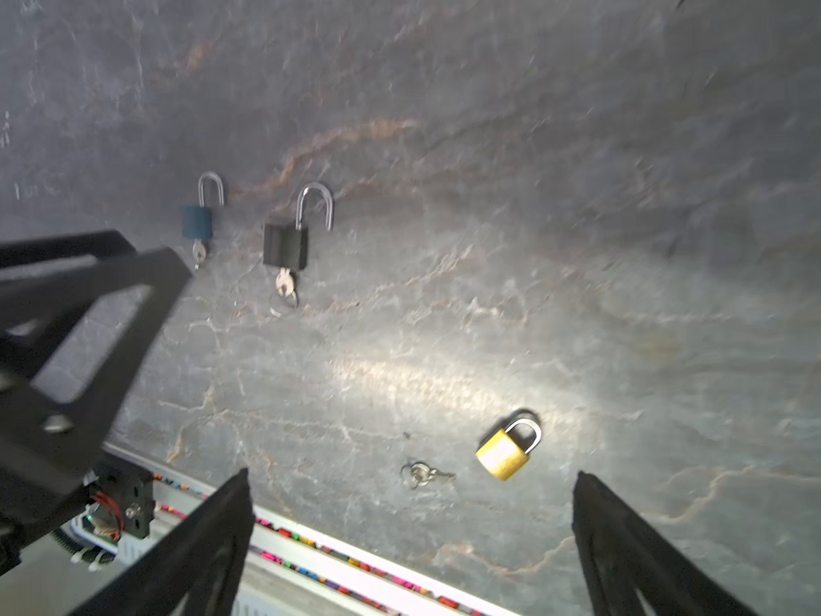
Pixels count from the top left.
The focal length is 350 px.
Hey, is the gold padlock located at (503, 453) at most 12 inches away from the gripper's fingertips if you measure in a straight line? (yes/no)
yes
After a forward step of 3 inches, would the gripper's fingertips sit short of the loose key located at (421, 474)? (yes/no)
yes
